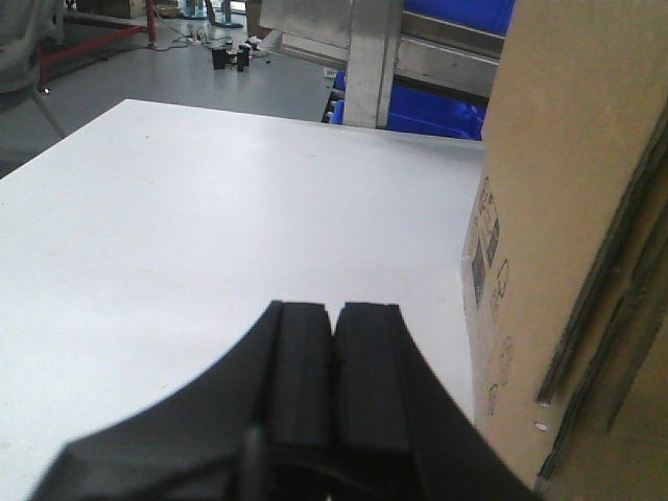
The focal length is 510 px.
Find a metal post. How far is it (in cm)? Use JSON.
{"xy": [372, 64], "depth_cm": 70.8}
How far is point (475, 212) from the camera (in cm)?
37.5
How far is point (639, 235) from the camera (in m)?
0.134
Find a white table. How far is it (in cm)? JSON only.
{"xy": [209, 231], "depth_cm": 46.5}
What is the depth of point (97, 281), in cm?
38.7
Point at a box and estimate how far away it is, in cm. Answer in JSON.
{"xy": [569, 209], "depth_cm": 17.0}
